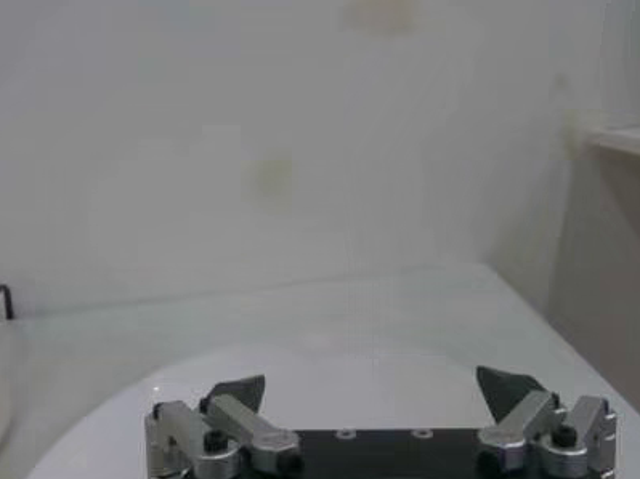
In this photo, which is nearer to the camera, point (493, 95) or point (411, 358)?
point (411, 358)

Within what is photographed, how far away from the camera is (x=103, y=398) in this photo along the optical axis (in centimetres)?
47.9

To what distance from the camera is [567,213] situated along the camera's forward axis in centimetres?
68.6

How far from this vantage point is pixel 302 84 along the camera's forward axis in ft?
2.051

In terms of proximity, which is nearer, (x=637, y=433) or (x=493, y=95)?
(x=637, y=433)

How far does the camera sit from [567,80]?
0.643 meters

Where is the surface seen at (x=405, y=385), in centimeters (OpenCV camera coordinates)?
(7.0, 11.9, 42.3)

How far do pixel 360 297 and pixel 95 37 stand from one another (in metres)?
0.414

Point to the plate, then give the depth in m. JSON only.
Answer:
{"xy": [360, 372], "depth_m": 0.445}

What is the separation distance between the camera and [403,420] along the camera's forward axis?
0.389 m

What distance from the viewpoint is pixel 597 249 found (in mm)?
700

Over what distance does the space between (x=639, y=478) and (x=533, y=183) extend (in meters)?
0.433

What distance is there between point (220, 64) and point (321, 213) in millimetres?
209

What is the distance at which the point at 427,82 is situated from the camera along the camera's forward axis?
63.4 cm

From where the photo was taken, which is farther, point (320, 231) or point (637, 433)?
point (320, 231)

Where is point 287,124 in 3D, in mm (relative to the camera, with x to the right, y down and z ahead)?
(-37, -136, 636)

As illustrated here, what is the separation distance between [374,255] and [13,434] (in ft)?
1.407

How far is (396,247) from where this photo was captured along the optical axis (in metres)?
0.683
